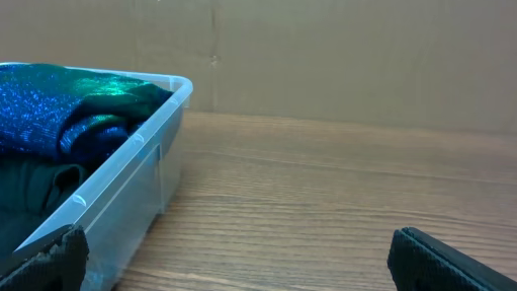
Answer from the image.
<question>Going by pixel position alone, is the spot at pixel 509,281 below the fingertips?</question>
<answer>Yes.</answer>
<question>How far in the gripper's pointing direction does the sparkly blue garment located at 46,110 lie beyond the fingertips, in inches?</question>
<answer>Measured along the approach axis, the fingertips are short of the sparkly blue garment located at 46,110 by 6.6 in.</answer>
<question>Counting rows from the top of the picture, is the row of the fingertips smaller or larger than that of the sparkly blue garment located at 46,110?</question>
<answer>The row number is larger for the fingertips.</answer>
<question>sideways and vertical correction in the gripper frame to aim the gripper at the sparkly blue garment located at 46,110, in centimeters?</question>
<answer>The alignment correction needed for the sparkly blue garment located at 46,110 in the gripper frame is 15.4 cm to the left and 2.7 cm down.</answer>
